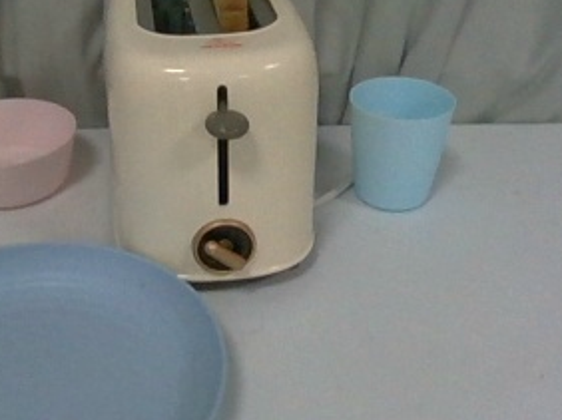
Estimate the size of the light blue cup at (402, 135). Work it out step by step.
Actual size ≈ 10.4 cm
Endpoints: (402, 78), (402, 211)
Size in pixels = 211 − 78 = 133 px
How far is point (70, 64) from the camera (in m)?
0.678
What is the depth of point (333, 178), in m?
0.645
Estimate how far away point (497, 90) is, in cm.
69.9
